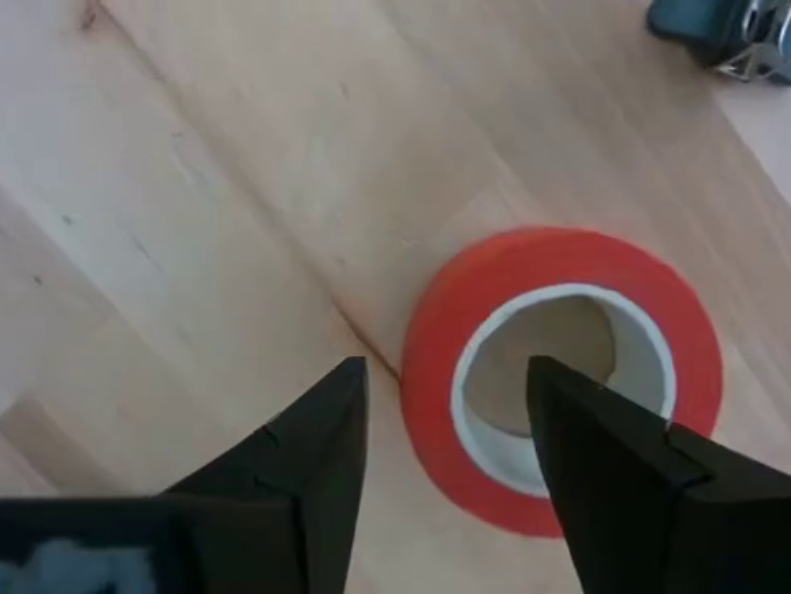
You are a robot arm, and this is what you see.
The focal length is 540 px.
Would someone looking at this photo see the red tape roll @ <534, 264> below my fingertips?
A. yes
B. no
B
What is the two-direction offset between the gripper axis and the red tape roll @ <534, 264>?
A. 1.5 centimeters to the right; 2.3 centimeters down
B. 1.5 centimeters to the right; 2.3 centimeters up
B
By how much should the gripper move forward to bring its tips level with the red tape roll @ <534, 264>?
0.7 centimeters.
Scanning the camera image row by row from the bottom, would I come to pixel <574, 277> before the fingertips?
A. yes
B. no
B
